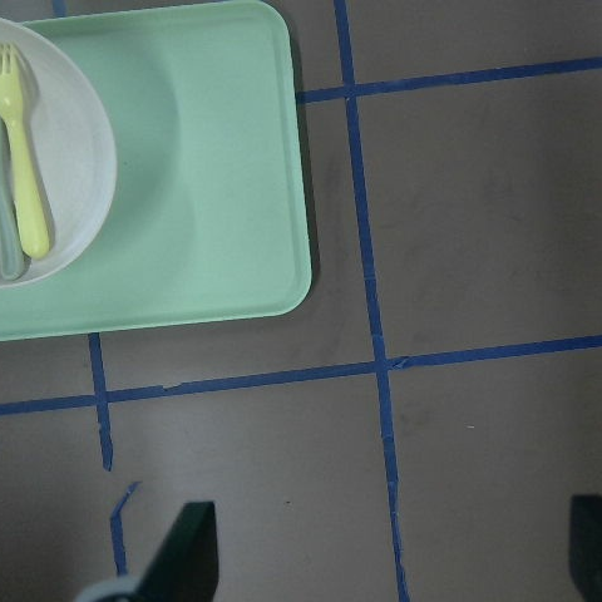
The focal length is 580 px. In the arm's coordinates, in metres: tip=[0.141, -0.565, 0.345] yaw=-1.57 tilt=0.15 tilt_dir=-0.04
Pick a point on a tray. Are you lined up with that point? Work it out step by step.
Tray: pixel (202, 238)
Spot straight below the gripper: (362, 388)
Offset right in the picture ≈ -0.135 m
Offset up in the picture ≈ 0.133 m
Picture right, in the arm's axes = (cos(yaw), sin(yaw)) = (cos(-1.57), sin(-1.57)) = (0.001, -1.000)
Picture up, in the arm's axes = (-sin(yaw), cos(yaw)) = (1.000, 0.001)
Move = offset right × picture right + offset up × picture up = -0.135 × (0.001, -1.000) + 0.133 × (1.000, 0.001) = (0.133, 0.135) m
Goal = tip + move = (0.141, -0.565) + (0.133, 0.135) = (0.274, -0.430) m
Distance to move = √(0.133² + 0.135²) = 0.190 m
Lined up (within 0.02 m)? 0.190 ≥ 0.02, so no
